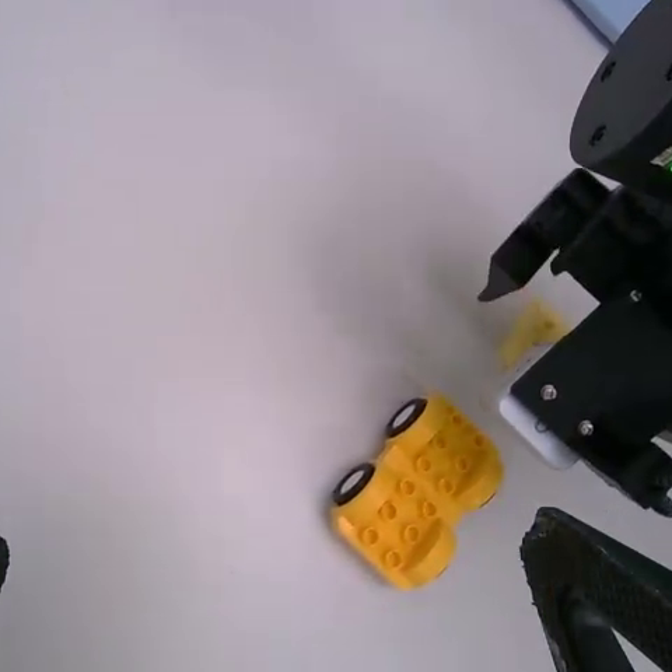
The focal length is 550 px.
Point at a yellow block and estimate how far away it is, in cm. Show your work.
Pixel: (534, 335)
Endpoints: (499, 350), (556, 312)
Size in the image = sqrt((556 - 499)**2 + (350 - 312)**2) = 69 px
Actual size ~ 4.2 cm
Distance from the camera = focal length * actual size / size in the image = 550 * 4.2 / 69 = 33.5 cm
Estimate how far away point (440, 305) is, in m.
0.338
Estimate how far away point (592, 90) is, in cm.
18.3
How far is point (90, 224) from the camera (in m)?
0.295
